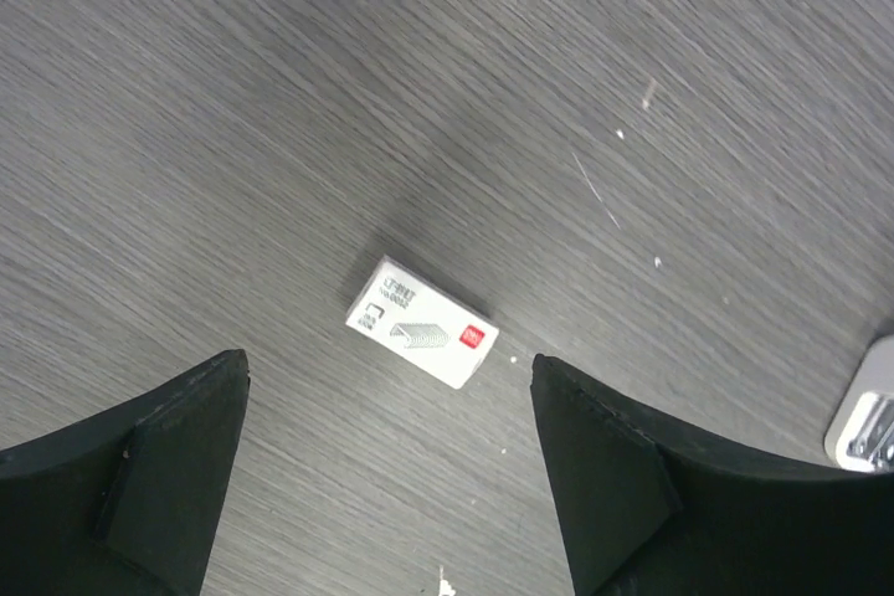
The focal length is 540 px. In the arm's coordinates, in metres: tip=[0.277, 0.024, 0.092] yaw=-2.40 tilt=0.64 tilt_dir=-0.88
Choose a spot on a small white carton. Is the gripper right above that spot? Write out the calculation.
Small white carton: pixel (402, 313)
Where the gripper would land: (381, 307)
Error right in the image: about 0.009 m
Error up in the image: about -0.002 m
Image right, in the arm's axes = (cos(yaw), sin(yaw)) = (cos(-2.40), sin(-2.40)) = (-0.737, -0.675)
Image up, in the arm's axes = (-sin(yaw), cos(yaw)) = (0.675, -0.737)
Move = error right * image right + error up * image up = 0.009 * (-0.737, -0.675) + (-0.002) * (0.675, -0.737) = (-0.008, -0.005) m
New position = tip + move = (0.277, 0.024) + (-0.008, -0.005) = (0.269, 0.019) m
Length of the move = sqrt((-0.008)^2 + (-0.005)^2) = 0.009 m
Lined up (within 0.02 m)? 0.009 < 0.02, so yes
